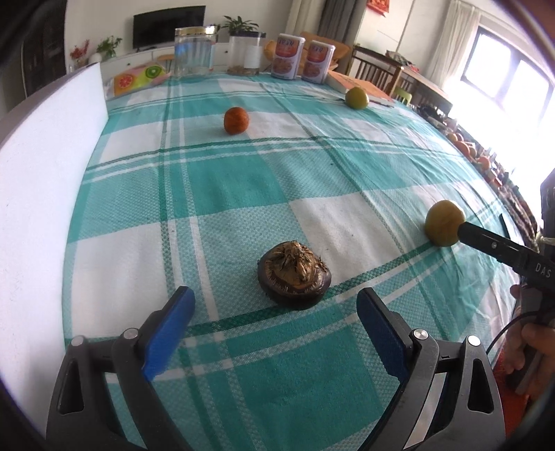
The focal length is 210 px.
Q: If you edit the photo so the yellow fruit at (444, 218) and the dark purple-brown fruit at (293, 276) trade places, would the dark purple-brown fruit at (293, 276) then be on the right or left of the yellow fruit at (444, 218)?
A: right
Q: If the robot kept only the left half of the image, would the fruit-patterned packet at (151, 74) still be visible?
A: yes
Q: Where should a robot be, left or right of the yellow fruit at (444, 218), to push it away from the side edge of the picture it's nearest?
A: right
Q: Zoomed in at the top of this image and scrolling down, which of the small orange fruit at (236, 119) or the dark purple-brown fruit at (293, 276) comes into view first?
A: the small orange fruit
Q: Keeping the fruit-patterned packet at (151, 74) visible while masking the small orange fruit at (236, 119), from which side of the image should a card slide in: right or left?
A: right
